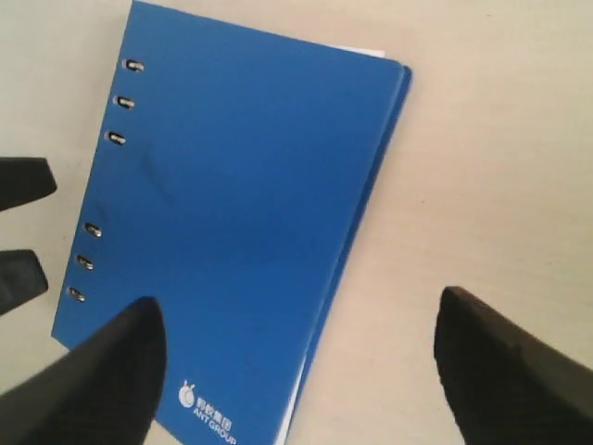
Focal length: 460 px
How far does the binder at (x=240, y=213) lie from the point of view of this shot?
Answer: Looks like 19.4 centimeters.
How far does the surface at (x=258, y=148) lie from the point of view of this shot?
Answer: Looks like 19.0 centimeters.
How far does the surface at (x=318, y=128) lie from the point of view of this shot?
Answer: Looks like 17.6 centimeters.
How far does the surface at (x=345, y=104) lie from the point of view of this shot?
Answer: Looks like 17.0 centimeters.
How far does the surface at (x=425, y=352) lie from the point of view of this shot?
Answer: Looks like 16.6 centimeters.
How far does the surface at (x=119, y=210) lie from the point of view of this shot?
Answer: Looks like 23.5 centimeters.
